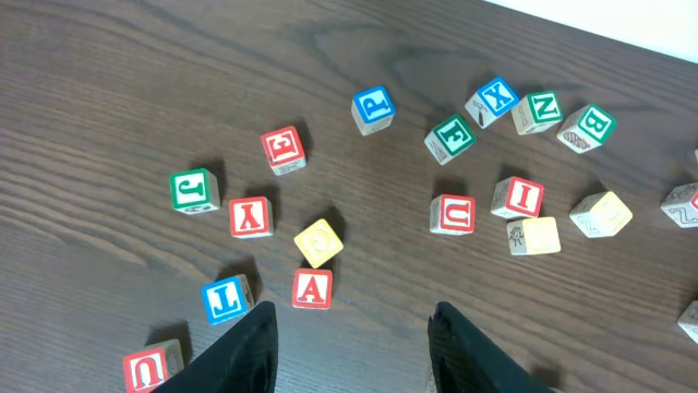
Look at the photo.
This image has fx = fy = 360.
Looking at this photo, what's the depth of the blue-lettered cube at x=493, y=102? 319 millimeters
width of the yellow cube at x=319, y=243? 30 millimeters
